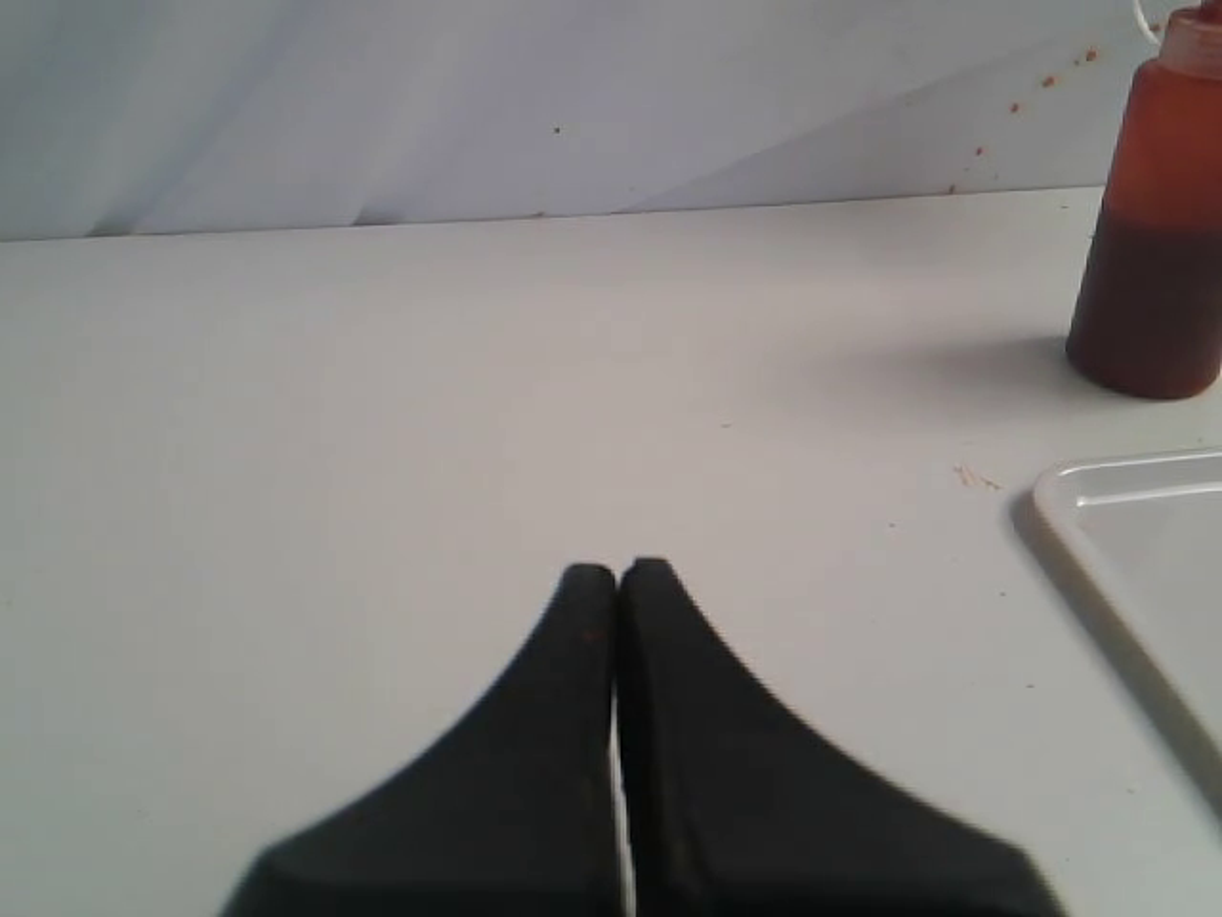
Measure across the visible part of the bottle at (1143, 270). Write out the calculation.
Real size ≈ 15.3 cm
Endpoints: (1143, 63), (1143, 398)
Size in pixels = 398 - 63 = 335 px
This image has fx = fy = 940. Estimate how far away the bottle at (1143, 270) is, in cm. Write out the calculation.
Distance = focal length * real size / size in pixels = 940 * 15.3 / 335 = 42.9 cm
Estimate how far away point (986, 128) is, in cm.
65.5
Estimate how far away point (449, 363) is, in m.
0.51
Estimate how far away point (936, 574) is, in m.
0.36
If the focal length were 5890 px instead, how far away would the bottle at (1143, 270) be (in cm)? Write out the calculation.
Distance = focal length * real size / size in pixels = 5890 * 15.3 / 335 = 269.0 cm
